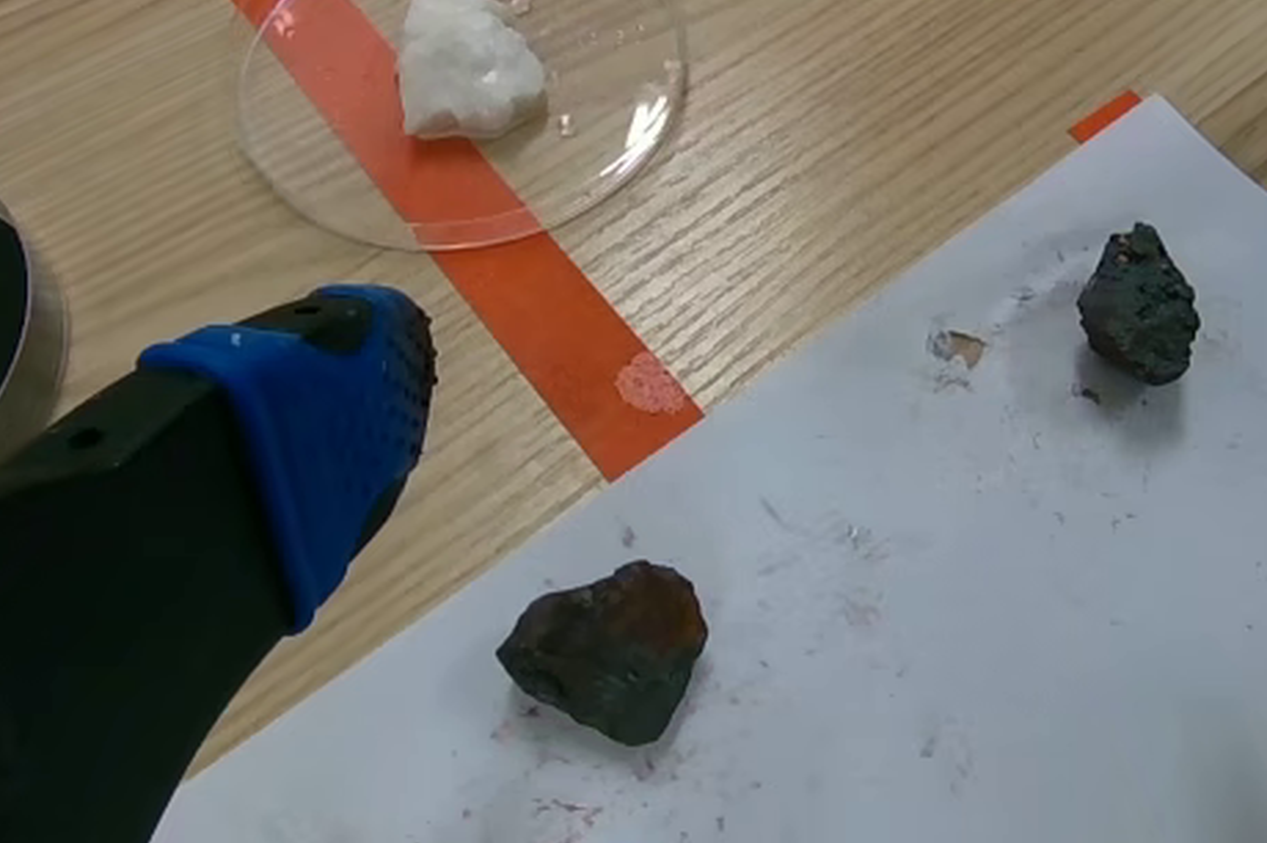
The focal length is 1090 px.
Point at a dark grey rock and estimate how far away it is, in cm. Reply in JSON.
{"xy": [1141, 304], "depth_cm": 17.9}
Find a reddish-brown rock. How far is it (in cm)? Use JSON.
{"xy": [607, 651], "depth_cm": 14.9}
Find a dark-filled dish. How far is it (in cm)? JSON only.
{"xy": [50, 320], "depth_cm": 18.9}
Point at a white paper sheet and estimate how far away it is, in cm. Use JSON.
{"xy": [1034, 761], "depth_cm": 15.8}
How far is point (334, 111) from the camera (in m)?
0.22
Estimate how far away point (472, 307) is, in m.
0.20
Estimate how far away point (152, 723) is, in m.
0.08
